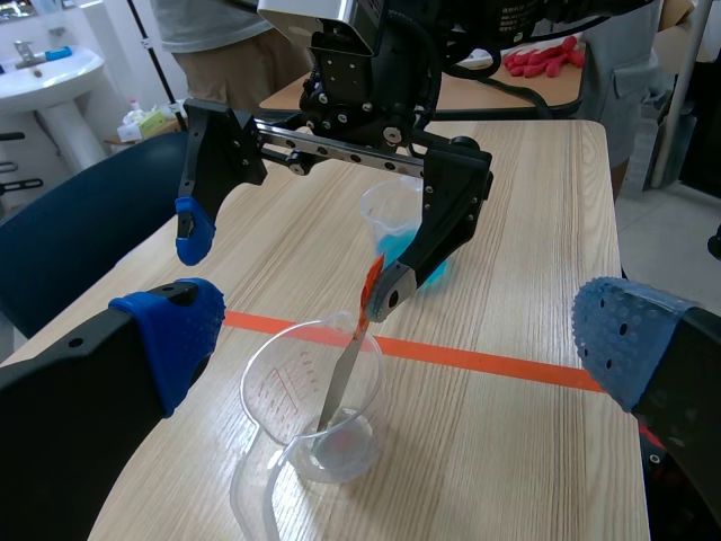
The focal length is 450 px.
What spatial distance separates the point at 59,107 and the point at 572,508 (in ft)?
8.376

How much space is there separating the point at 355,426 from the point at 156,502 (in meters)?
0.176

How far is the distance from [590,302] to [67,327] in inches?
22.01

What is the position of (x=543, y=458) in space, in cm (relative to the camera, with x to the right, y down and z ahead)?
(12.5, 12.4, 30.5)

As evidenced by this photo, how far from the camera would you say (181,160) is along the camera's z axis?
0.760m

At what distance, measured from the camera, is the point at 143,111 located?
2247 millimetres

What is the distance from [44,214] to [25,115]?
6.636 feet

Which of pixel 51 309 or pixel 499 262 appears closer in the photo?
pixel 499 262

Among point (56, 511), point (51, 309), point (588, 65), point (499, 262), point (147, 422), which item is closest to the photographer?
point (56, 511)

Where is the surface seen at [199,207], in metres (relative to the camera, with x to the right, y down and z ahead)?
(-0.088, -0.038, 0.237)

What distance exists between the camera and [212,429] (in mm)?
366

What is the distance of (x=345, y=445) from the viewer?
28.5 centimetres

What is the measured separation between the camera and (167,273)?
21.80 inches

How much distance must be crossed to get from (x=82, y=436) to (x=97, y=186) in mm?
717

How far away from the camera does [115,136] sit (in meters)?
2.208

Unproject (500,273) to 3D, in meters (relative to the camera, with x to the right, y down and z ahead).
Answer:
(0.142, -0.006, 0.460)

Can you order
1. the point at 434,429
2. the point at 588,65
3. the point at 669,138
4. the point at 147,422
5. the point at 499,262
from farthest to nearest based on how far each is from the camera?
the point at 669,138
the point at 588,65
the point at 499,262
the point at 434,429
the point at 147,422

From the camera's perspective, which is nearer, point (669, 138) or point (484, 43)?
point (484, 43)

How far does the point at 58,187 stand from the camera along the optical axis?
2.088 feet

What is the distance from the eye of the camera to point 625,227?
166.0 cm

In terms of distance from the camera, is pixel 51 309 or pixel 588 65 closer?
pixel 51 309

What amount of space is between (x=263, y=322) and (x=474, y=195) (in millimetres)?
300

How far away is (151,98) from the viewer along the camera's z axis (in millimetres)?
2247
